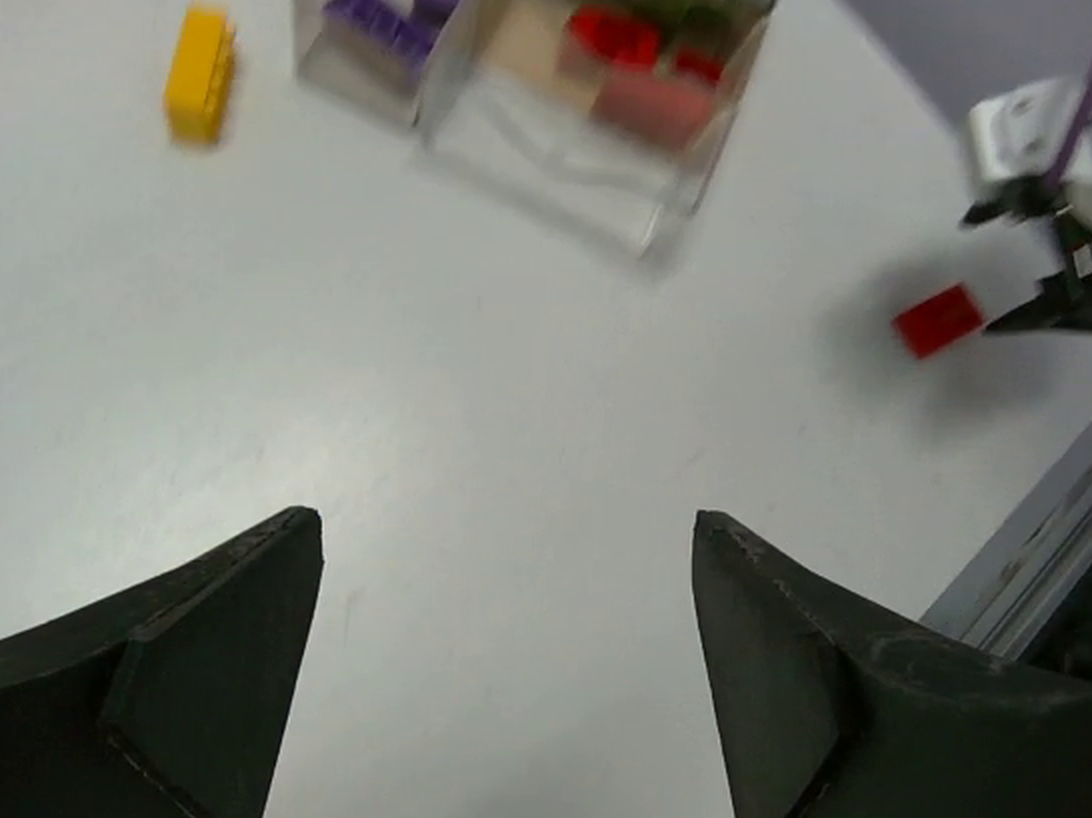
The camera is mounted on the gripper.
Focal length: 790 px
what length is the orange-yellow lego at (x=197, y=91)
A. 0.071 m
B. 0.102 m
A.

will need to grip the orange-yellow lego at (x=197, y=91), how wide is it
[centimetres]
2.9 cm

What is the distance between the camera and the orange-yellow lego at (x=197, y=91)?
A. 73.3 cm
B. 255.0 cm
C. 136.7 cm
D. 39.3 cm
D.

